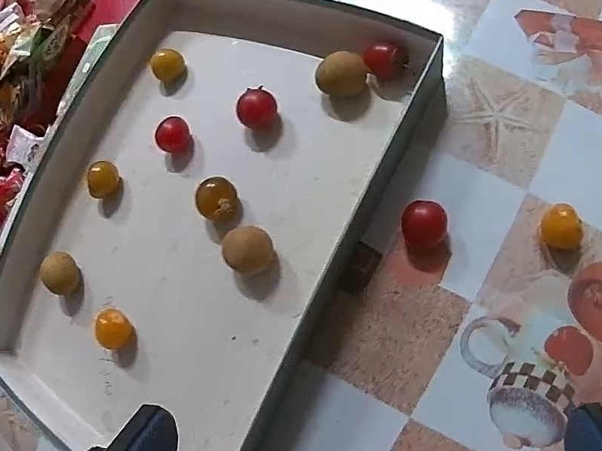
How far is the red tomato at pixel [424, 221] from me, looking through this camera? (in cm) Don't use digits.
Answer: Twenty-one centimetres
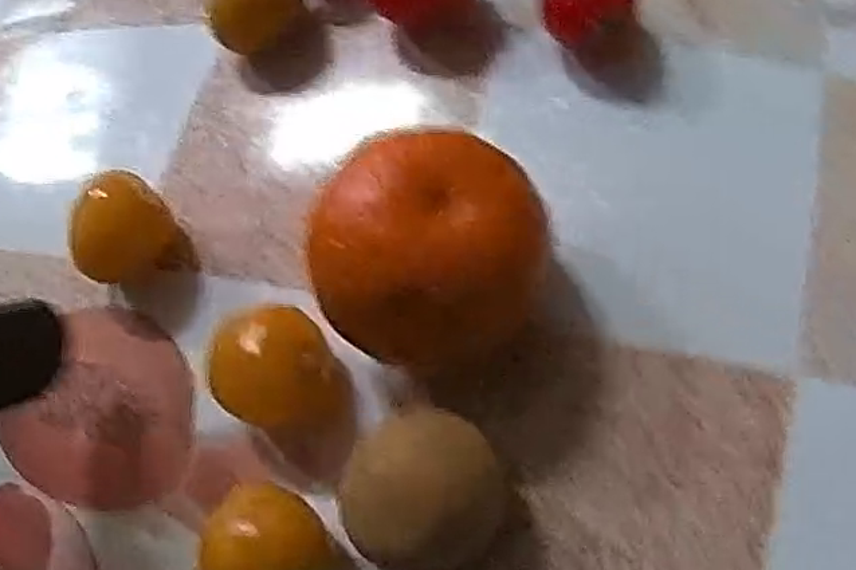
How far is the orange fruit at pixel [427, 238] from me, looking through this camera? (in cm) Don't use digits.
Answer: Twelve centimetres
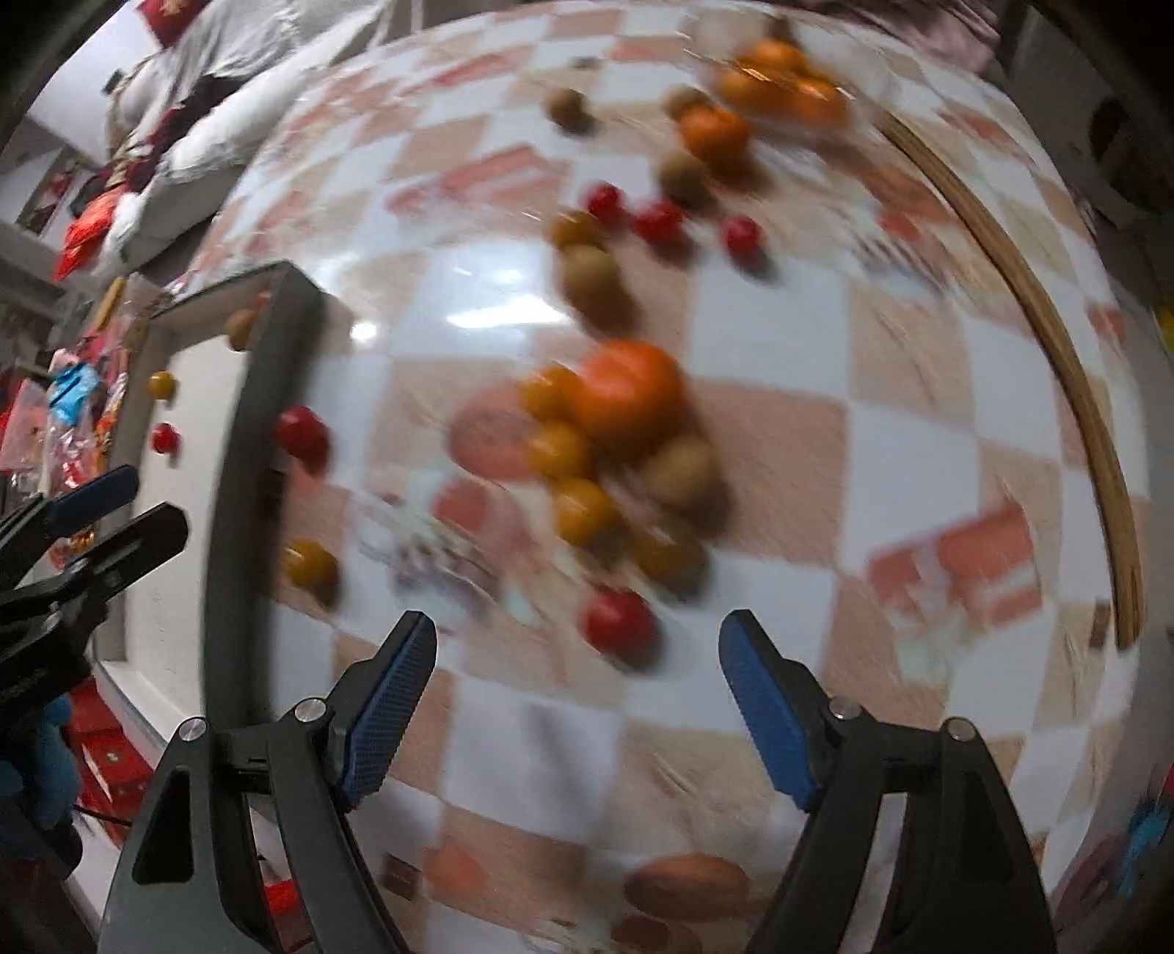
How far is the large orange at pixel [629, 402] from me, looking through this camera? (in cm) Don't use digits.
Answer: Thirteen centimetres
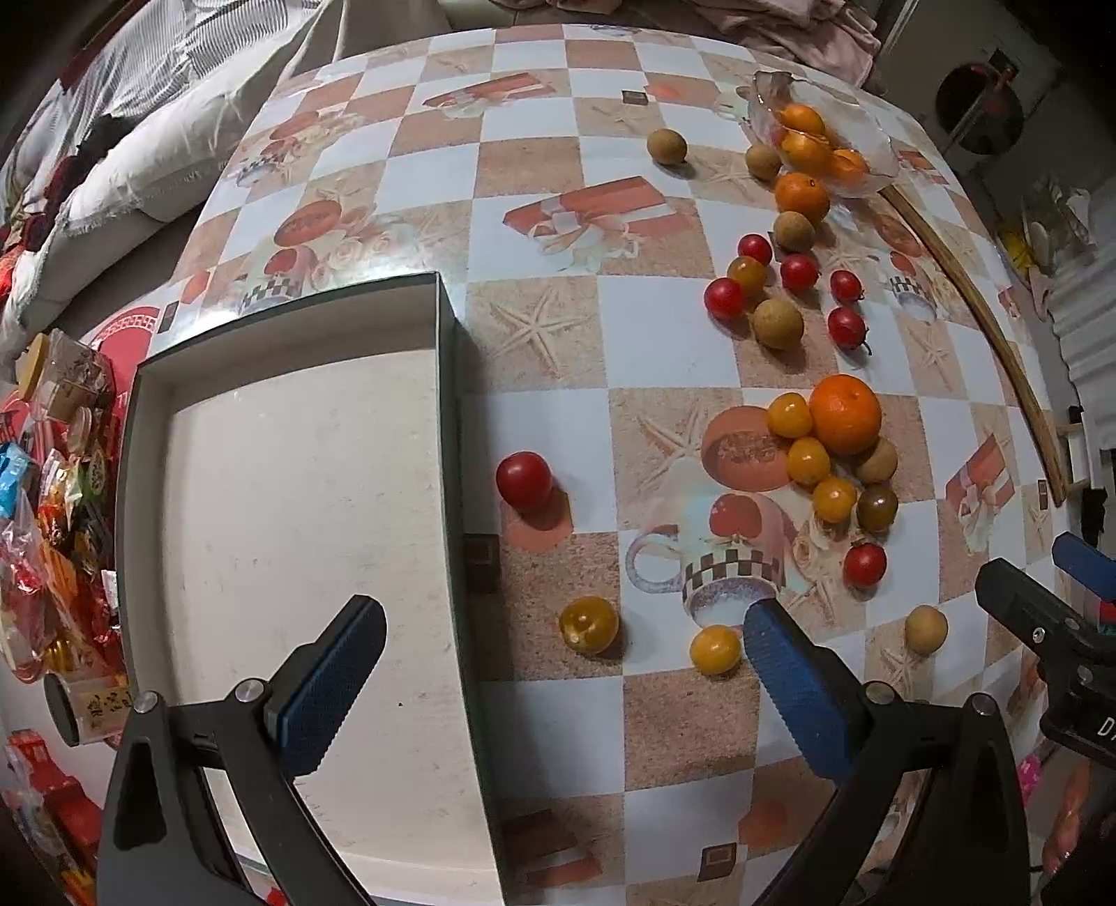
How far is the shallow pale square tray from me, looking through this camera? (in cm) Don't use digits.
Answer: Eighteen centimetres
